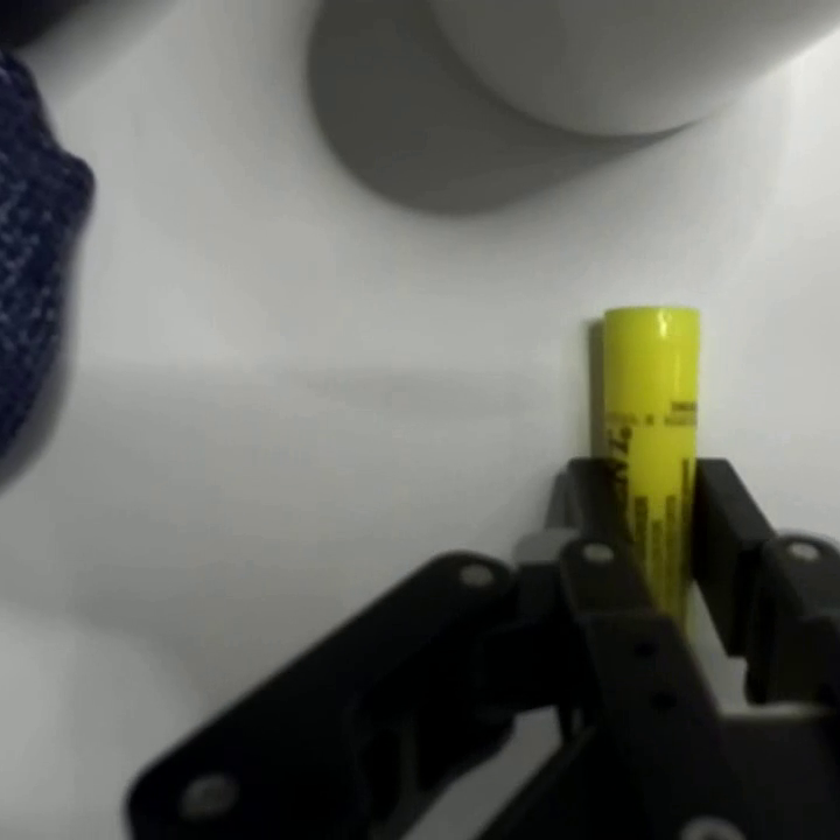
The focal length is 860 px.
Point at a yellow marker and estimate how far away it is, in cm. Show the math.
Location: (649, 330)
Endpoints: (613, 466), (694, 466)
Size in the image = 694 - 613 = 81 px
Real size: about 1.5 cm
Depth = focal length * real size / size in the image = 860 * 1.5 / 81 = 15.9 cm
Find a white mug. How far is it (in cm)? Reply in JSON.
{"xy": [611, 65], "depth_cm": 12.4}
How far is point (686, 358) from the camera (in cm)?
15.7
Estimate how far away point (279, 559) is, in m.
0.170
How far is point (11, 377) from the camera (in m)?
0.150
